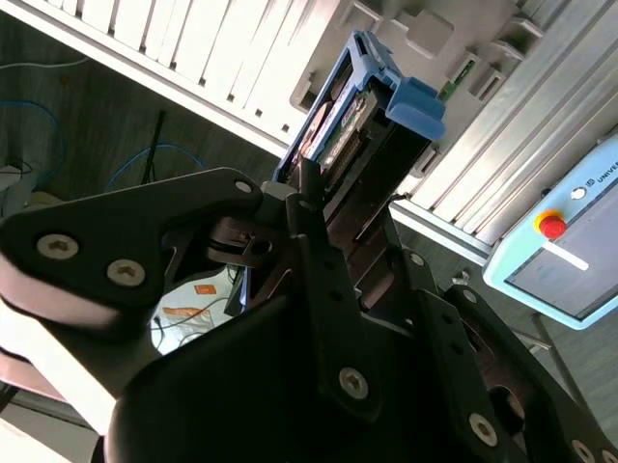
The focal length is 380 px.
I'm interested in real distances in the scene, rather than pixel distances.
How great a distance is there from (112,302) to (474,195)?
0.541 m

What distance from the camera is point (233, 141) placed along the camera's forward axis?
54.51 inches

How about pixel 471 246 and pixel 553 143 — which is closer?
pixel 553 143

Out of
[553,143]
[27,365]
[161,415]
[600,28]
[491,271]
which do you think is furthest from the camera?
[491,271]

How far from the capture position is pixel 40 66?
130.0 centimetres

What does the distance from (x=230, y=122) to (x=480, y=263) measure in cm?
42.9

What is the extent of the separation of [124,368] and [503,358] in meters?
0.094

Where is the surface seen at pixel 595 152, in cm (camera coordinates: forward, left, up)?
(45.0, -34.3, 9.1)

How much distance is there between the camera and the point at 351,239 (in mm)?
146

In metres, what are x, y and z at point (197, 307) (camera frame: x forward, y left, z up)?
(1.647, 0.476, -0.337)

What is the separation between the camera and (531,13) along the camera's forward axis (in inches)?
16.13

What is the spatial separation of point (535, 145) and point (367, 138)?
1.481 feet

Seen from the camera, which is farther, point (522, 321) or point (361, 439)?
point (522, 321)

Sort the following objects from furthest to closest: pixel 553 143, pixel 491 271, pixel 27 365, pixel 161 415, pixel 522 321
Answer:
pixel 522 321, pixel 491 271, pixel 553 143, pixel 27 365, pixel 161 415

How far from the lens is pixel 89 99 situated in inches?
53.01

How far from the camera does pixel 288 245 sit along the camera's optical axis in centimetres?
10.3

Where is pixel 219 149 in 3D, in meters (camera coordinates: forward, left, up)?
(1.406, 0.324, 0.293)

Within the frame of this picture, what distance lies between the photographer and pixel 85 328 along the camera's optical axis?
67mm

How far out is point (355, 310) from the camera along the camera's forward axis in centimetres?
8.4

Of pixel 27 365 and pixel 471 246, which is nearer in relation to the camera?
pixel 27 365

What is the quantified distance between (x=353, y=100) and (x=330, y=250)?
85 millimetres

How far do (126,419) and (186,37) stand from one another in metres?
0.491

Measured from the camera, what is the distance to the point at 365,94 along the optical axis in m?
0.149
